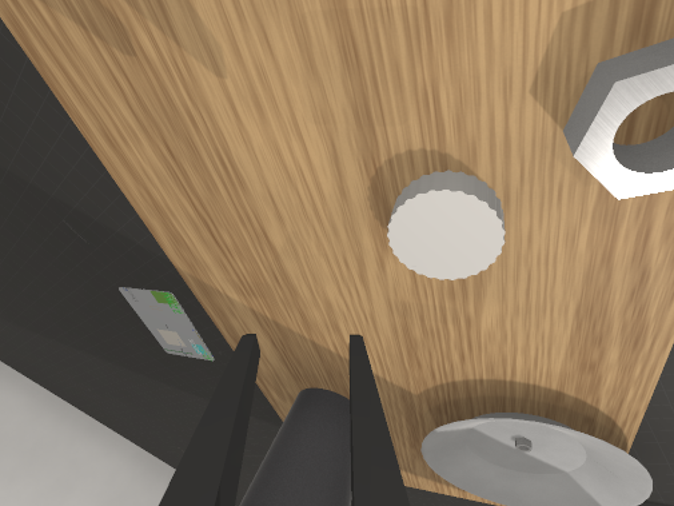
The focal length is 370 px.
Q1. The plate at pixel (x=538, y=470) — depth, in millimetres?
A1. about 279 millimetres

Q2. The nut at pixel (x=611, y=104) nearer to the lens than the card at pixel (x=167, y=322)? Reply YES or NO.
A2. YES

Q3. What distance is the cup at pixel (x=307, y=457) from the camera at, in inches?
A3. about 10.1 inches

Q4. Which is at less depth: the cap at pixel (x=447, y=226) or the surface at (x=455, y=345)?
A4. the cap at pixel (x=447, y=226)

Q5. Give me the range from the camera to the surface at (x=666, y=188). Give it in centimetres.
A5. about 11.2 centimetres

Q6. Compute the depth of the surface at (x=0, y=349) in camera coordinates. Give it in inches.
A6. about 19.0 inches

